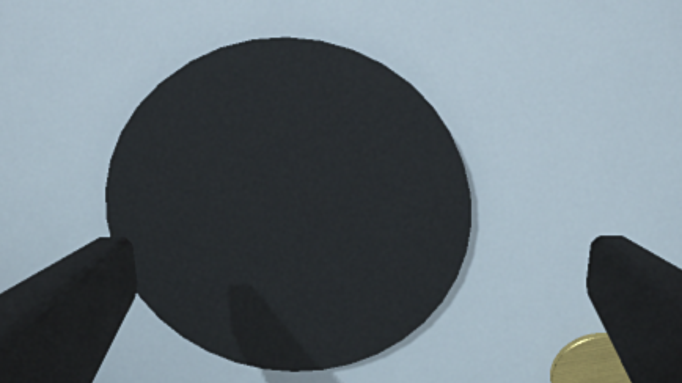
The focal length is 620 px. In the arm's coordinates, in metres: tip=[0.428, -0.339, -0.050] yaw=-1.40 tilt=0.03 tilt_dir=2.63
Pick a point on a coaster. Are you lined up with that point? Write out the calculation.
Coaster: pixel (289, 204)
Spot straight below the gripper: (364, 201)
Gap right in the picture ≈ -0.018 m
Gap up in the picture ≈ -0.001 m
Picture right, in the arm's axes = (cos(yaw), sin(yaw)) = (cos(-1.40), sin(-1.40)) = (0.170, -0.985)
Picture up, in the arm's axes = (-sin(yaw), cos(yaw)) = (0.985, 0.170)
Move = gap right × picture right + gap up × picture up = -0.018 × (0.170, -0.985) + (-0.001) × (0.985, 0.170) = (-0.004, 0.018) m
New position = tip + move = (0.428, -0.339) + (-0.004, 0.018) = (0.424, -0.321) m
Length of the move = √((-0.004)² + 0.018²) = 0.018 m
Lined up (within 0.02 m)? 0.018 < 0.02, so yes
